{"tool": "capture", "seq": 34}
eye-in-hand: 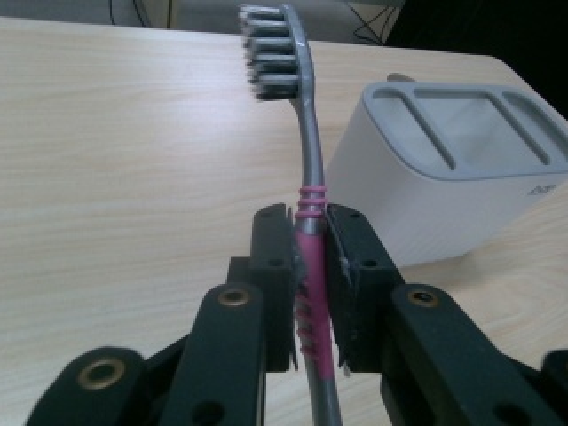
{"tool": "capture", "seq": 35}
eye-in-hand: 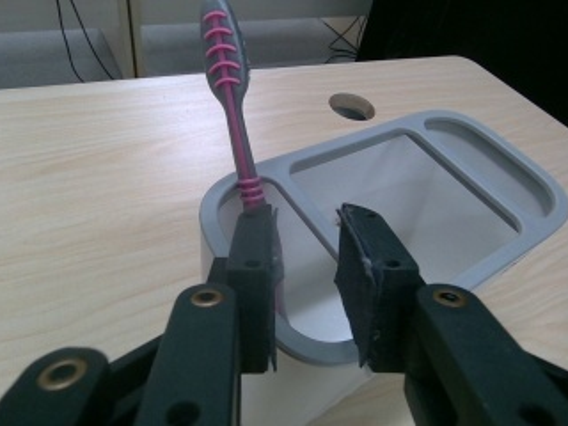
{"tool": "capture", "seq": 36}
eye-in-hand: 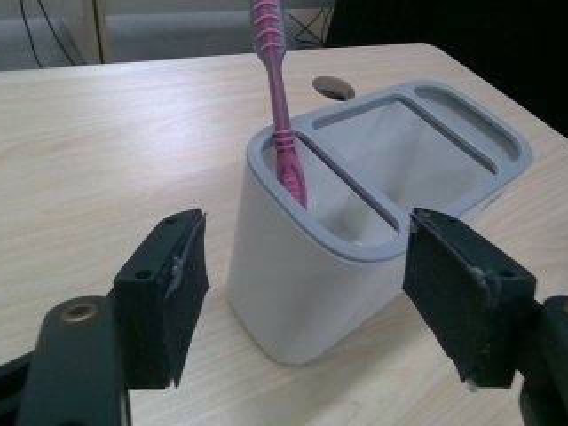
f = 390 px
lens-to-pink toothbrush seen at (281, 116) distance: 15.6 centimetres
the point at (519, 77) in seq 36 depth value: 101.7 centimetres
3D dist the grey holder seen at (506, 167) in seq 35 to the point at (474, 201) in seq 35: 3.0 centimetres
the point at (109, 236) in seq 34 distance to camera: 24.1 centimetres
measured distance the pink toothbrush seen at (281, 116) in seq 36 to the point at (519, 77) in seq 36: 110.2 centimetres
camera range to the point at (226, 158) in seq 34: 31.2 centimetres
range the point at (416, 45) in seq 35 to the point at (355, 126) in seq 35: 113.7 centimetres
